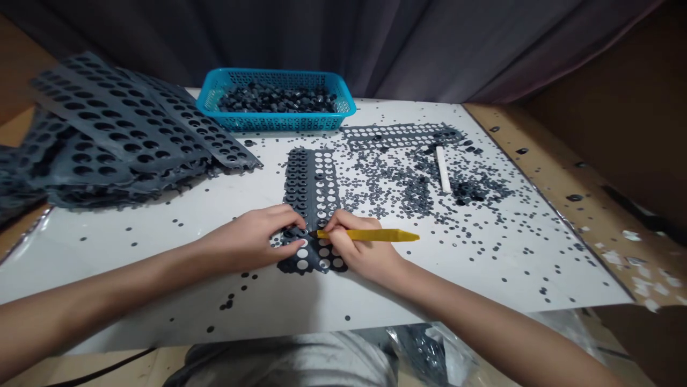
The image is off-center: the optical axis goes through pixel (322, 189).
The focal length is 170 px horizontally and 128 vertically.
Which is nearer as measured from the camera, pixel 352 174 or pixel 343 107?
pixel 352 174

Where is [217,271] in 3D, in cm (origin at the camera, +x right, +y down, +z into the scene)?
(-9.8, 10.1, 15.6)

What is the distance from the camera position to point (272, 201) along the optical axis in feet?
0.870

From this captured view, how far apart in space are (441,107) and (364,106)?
0.226 m

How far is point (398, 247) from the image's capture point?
0.246 m

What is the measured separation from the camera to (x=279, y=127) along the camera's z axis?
33.3 cm

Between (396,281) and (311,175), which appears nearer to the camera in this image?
(396,281)

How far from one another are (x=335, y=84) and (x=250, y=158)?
31.3cm

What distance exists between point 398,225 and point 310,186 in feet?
0.538

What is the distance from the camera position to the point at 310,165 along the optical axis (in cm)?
30.9

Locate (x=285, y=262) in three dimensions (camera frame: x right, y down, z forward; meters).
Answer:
(-0.050, 0.126, 0.219)

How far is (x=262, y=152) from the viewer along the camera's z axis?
315mm

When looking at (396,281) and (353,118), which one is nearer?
(396,281)

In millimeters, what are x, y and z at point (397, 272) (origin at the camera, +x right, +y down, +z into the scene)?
(74, 110, 168)

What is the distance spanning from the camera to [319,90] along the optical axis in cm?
40.3

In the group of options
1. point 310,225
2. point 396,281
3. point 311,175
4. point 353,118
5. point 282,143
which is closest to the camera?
point 396,281

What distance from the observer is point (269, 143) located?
0.331 meters

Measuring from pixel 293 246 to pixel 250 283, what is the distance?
84mm

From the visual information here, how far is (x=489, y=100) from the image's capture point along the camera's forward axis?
468mm

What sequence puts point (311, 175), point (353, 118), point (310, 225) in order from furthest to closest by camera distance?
point (353, 118) → point (311, 175) → point (310, 225)

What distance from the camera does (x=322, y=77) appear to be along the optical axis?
0.391 m

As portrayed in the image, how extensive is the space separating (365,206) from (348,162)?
120mm

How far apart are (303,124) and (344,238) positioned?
294 mm
